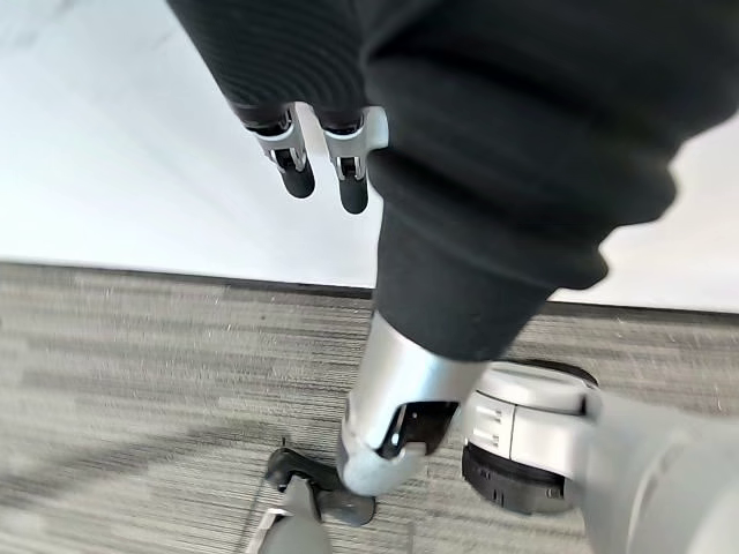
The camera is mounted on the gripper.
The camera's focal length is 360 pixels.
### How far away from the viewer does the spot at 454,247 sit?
Maybe 6.0 cm.

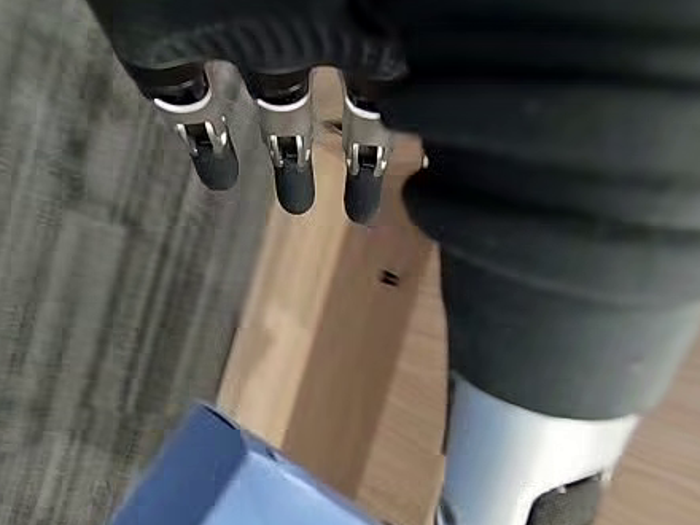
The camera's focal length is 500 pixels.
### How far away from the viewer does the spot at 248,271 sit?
Maybe 79.8 cm.

